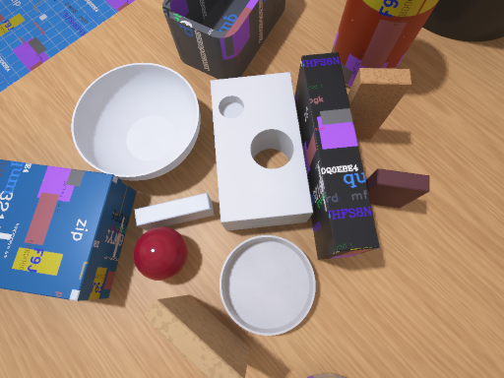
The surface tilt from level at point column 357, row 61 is 90 deg.
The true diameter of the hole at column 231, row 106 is 2.2 cm.
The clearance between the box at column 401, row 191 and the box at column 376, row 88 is 5.1 cm.
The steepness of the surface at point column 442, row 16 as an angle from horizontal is 82 deg.
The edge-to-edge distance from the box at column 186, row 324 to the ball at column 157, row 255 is 1.7 cm.
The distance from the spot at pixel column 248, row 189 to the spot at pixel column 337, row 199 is 7.0 cm.
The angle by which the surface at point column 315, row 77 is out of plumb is 90 deg.
